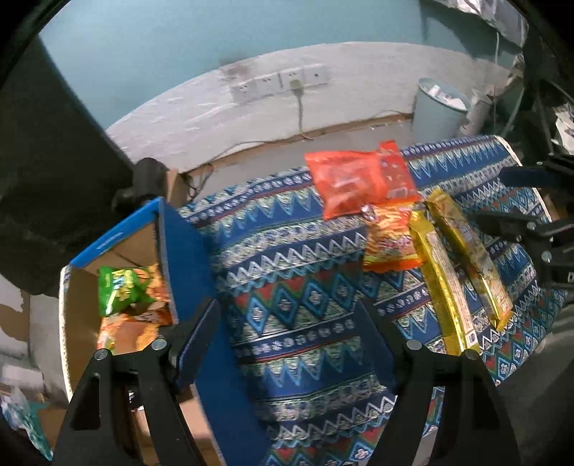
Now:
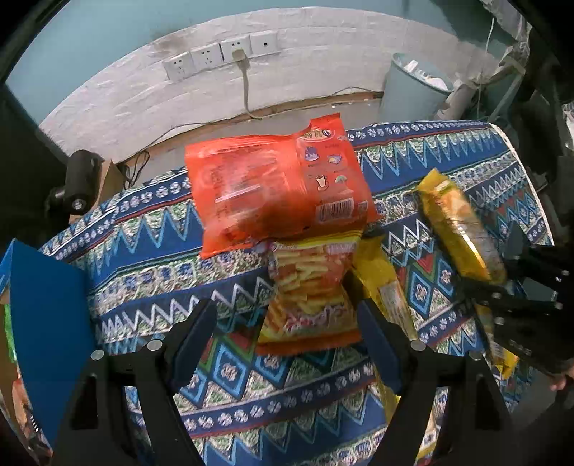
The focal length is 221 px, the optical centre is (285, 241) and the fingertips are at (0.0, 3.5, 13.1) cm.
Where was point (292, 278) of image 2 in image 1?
[385, 221]
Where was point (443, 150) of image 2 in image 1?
[458, 159]
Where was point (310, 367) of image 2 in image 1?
[391, 287]
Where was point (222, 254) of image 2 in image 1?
[334, 219]
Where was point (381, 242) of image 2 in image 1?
[423, 213]
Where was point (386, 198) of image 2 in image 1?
[424, 190]
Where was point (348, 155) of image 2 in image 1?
[401, 164]
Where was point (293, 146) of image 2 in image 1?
[375, 158]
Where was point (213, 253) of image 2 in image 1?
[330, 217]
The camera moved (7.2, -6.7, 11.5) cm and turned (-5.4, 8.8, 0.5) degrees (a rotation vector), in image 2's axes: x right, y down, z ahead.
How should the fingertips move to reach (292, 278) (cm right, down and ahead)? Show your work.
Match in image 1: (385, 221)
Lens distortion: small
Without the rotation = (385, 221) rotated by (5.4, -8.8, -0.5) degrees = (347, 201)
Disparity in y = 201 - 278 = -77 px
Pixels from centre = 201 - 241 = -40 px
Depth = (focal length * move down - pixels from centre * move ahead) / disparity = (221 * (-6.7) - (-40) * 11.5) / (-77) = (-1480.7 - (-460)) / (-77) = -1020.7 / (-77) = 13.3 cm
Right of the camera = (x - centre x) * depth / focal length = (292 - 285) * 13.3 / 221 = 0.4 cm
Down from the camera = (y - centre y) * depth / focal length = (278 - 241) * 13.3 / 221 = 2.2 cm
From the fingertips = (right, down, depth) - fingertips = (0.4, 2.2, 13.3) - (0.0, 3.5, 13.1) = (0.4, -1.3, 0.2) cm
Between the fingers? maybe
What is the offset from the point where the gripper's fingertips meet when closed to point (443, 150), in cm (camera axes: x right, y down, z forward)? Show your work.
Match in image 1: (458, 159)
Lens distortion: too large to triangulate
Estimated depth: about 20.0 cm
Right of the camera: about 19.1 cm
Down from the camera: about -11.1 cm
From the fingertips = (right, down, depth) - fingertips = (19.1, -11.1, 20.0) - (0.0, 3.5, 13.1) = (19.1, -14.6, 6.9) cm
Between the fingers? no
